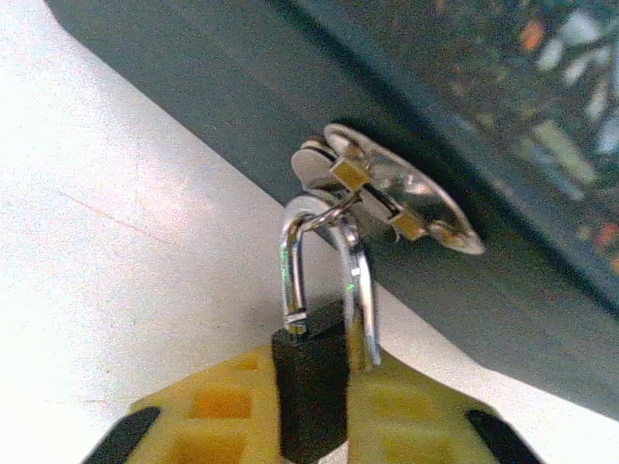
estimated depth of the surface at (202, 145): 10.1 cm
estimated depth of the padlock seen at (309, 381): 7.7 cm
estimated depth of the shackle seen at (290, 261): 7.8 cm
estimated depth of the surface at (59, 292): 9.0 cm
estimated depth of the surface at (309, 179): 6.8 cm
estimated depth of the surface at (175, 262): 9.7 cm
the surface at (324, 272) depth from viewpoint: 10.7 cm
